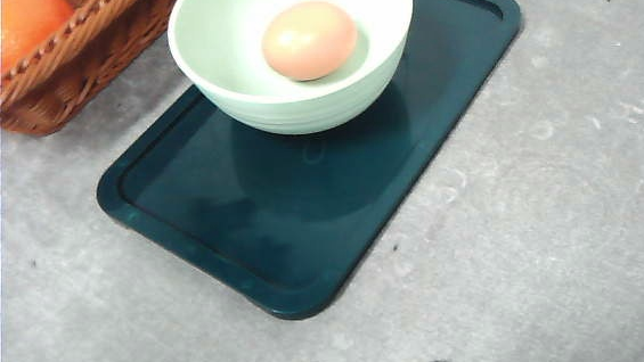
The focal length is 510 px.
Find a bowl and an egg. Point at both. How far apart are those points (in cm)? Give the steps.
Bowl: pixel (219, 22), depth ~ 31.0 cm
Egg: pixel (310, 39), depth ~ 29.7 cm
Offset across the image ~ 5.8 cm
Depth offset = 31.0 - 29.7 = 1.3 cm
Total distance = sqrt(offset across the image**2 + depth offset**2) = sqrt(5.8**2 + 1.3**2) = 5.9 cm
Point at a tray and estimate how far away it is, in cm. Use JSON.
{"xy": [277, 215], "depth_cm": 29.3}
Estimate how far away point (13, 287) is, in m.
0.29
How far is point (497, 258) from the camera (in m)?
0.28
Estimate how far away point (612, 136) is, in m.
0.31
